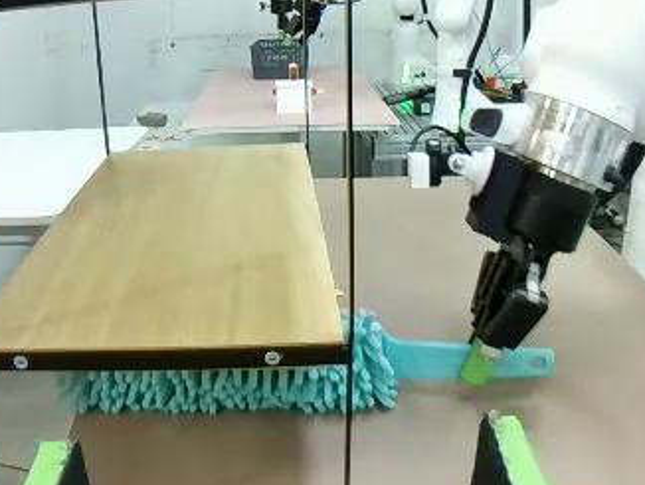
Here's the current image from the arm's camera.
Any idea how far the spot at pixel (30,52) is from the spot at pixel (40,210)? (Unit: centimeters) No need to be exact.
232
the depth at the spot at pixel (594,109)? (Unit: centimeters) No need to be exact.
47
The spot at pixel (289,329) is how far from the camera? (Unit: centimeters) No need to be exact.
35
If you stretched a string from the spot at pixel (289,329) straight to the spot at pixel (50,214), how long would it be? (Unit: centimeters) No need to be exact.
78
How far into the scene is the spot at pixel (115,280), counting from the camera? (Unit: centimeters) No need to be exact.
41
